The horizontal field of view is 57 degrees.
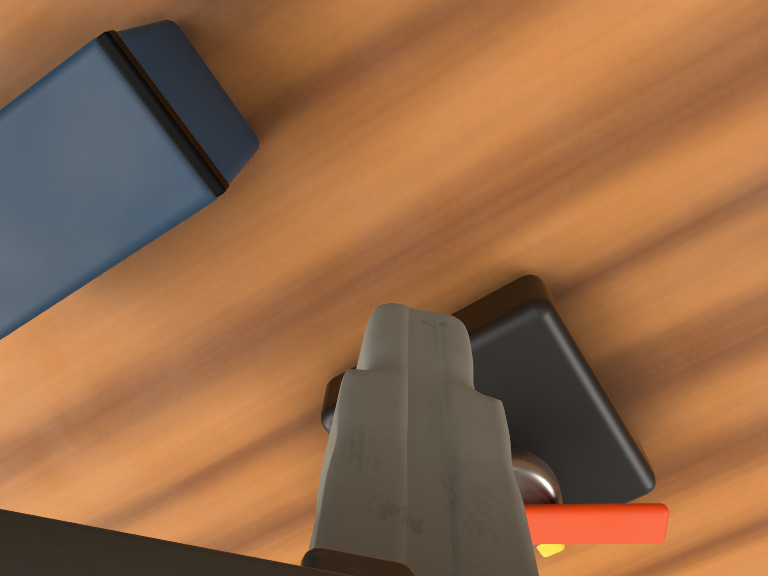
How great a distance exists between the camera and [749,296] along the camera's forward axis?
263mm

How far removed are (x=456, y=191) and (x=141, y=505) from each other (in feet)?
0.65

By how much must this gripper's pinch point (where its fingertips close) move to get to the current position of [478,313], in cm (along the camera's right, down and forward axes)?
(2.8, -0.4, 10.1)

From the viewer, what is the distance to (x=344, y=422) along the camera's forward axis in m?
0.11

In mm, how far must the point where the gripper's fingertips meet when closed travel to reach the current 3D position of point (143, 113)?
94

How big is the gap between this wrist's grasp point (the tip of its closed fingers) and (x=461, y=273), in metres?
0.12

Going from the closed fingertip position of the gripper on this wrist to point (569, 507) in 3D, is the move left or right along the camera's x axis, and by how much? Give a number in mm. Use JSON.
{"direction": "right", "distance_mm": 53}

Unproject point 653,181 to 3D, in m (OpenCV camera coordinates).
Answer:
(0.093, -0.037, 0.247)

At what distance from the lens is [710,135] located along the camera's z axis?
24.0cm

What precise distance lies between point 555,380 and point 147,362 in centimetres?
15.8

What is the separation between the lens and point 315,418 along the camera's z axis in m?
0.29

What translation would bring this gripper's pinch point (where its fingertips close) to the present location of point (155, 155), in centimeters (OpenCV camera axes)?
(-6.6, -4.8, 3.6)

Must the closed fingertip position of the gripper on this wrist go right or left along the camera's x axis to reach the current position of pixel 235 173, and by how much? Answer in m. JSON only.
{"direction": "left", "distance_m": 0.049}

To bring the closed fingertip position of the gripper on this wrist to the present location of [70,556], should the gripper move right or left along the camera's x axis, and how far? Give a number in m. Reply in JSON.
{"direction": "left", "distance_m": 0.032}

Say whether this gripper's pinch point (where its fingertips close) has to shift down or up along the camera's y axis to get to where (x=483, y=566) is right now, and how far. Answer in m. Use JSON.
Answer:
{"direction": "down", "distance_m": 0.020}

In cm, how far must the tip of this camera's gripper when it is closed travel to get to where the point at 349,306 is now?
12.1

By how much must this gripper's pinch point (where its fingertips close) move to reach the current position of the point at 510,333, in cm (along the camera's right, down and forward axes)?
(3.7, 0.2, 8.8)

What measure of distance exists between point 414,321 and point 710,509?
0.751 feet

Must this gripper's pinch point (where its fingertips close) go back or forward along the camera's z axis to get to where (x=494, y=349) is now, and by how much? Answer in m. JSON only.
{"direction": "forward", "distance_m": 0.090}

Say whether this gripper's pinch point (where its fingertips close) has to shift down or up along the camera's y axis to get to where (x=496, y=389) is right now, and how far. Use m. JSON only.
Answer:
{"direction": "down", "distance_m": 0.022}
